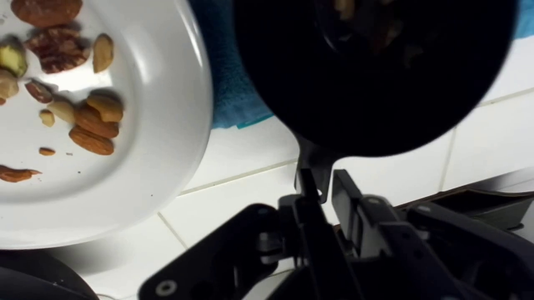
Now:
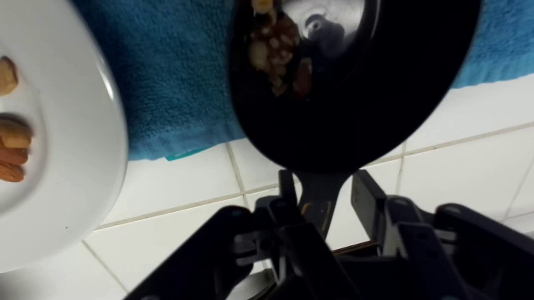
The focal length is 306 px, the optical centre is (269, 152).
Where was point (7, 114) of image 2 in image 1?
[103, 90]
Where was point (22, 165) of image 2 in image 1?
[113, 138]
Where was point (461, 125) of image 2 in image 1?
[522, 77]
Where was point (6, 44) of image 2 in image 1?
[107, 21]
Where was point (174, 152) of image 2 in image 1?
[245, 120]
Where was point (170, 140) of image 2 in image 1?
[243, 107]
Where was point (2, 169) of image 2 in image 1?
[97, 143]
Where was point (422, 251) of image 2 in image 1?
on the gripper
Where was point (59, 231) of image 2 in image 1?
[145, 199]
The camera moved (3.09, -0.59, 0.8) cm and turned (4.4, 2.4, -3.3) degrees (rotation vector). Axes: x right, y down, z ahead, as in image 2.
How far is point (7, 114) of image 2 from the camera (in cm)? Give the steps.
Same point in image 1: (103, 90)
Lens distortion: small
With the camera's turn undone = (103, 90) rotated by (-4.4, -2.4, 3.3) degrees = (92, 103)
Parallax in x = 92 - 7 = 85 px
Pixels from centre = 92 - 269 = -177 px
Depth = (focal length * move right - pixels from centre * move ahead) / parallax = (306 * 3.09 - (-177) * 0.8) / 85 = (945.54 - (-141.6)) / 85 = 1087.14 / 85 = 12.8 cm
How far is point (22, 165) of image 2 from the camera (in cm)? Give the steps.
Same point in image 1: (113, 138)
Lens distortion: small
With the camera's turn undone = (113, 138) rotated by (-4.4, -2.4, 3.3) degrees = (97, 152)
Parallax in x = 97 - 22 = 75 px
Pixels from centre = 97 - 269 = -172 px
Depth = (focal length * move right - pixels from centre * move ahead) / parallax = (306 * 3.09 - (-172) * 0.8) / 75 = (945.54 - (-137.6)) / 75 = 1083.14 / 75 = 14.4 cm
